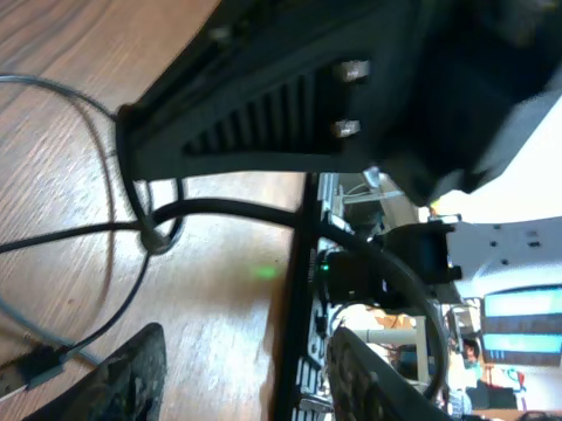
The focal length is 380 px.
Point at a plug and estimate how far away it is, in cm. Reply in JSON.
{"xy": [19, 375], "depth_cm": 16.6}
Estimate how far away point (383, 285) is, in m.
0.40
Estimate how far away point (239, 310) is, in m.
0.33
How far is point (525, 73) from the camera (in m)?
0.08
